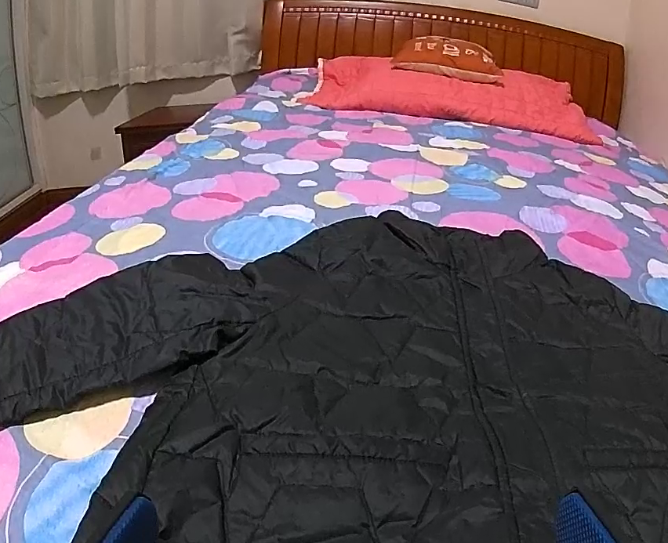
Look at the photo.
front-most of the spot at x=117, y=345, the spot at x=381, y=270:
The spot at x=117, y=345
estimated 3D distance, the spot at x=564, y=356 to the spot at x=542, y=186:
57 cm
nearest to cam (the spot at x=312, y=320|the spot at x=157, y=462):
The spot at x=157, y=462
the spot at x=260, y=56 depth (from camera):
186 cm
